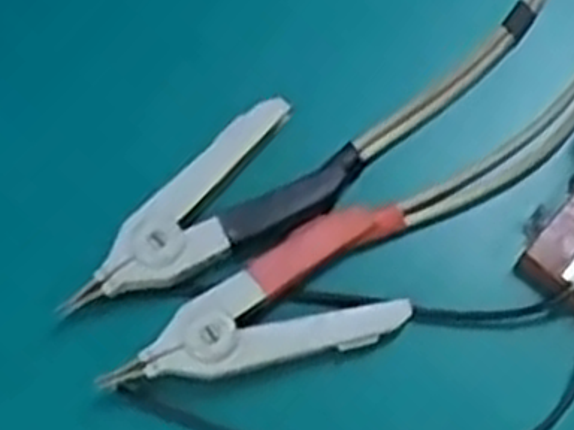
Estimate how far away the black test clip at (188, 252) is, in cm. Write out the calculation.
Endpoints: (59, 314), (289, 103)
Actual size ~ 9.1 cm
Size in pixels = sqrt((289 - 59)**2 + (314 - 103)**2) = 312 px
Focal length ~ 1090 px
Depth = focal length * actual size / size in pixels = 1090 * 9.1 / 312 = 31.8 cm
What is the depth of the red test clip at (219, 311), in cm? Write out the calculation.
Endpoints: (98, 378), (413, 312)
Actual size ~ 9.2 cm
Size in pixels = sqrt((413 - 98)**2 + (378 - 312)**2) = 322 px
Depth = focal length * actual size / size in pixels = 1090 * 9.2 / 322 = 31.1 cm
